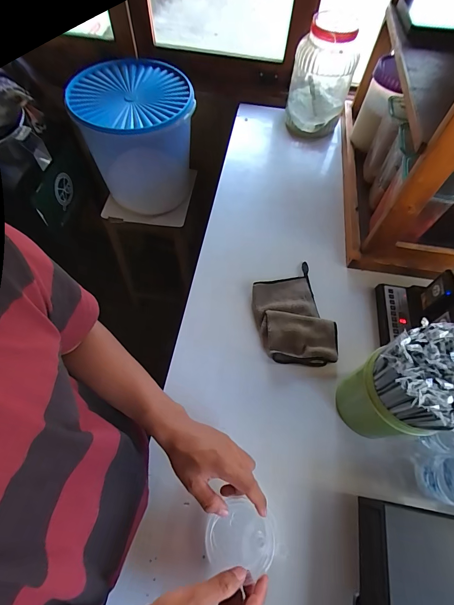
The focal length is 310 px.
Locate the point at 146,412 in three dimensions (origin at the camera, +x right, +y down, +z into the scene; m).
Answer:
(-0.111, 0.152, 0.424)

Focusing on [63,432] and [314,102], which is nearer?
[63,432]

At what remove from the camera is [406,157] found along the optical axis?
56.2 cm

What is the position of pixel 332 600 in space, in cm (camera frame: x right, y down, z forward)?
(14.2, 40.1, 41.5)

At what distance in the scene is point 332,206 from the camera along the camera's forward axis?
0.75 metres

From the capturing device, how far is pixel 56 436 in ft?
0.88

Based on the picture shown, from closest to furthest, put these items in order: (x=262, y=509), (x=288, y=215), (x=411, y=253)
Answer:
(x=262, y=509)
(x=411, y=253)
(x=288, y=215)

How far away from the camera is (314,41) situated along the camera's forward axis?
67.7 centimetres

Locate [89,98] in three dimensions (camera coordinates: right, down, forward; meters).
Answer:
(-0.352, -0.522, 0.785)

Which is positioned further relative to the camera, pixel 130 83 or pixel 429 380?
pixel 130 83

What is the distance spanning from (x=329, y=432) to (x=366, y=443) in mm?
60

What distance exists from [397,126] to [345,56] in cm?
22.8

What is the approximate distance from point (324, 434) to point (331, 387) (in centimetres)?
8.1

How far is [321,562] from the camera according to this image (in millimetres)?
438

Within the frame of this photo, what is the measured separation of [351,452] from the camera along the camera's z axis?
0.49 m

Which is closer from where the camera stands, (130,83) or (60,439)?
(60,439)

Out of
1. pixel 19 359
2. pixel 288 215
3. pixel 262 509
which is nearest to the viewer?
pixel 19 359

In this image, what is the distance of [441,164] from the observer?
44.3 centimetres

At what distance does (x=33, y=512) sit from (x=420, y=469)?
530 millimetres

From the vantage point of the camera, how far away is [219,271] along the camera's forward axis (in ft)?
2.11

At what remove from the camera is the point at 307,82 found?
78.4cm

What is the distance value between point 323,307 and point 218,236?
28.1 cm

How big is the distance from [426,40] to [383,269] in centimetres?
43.3
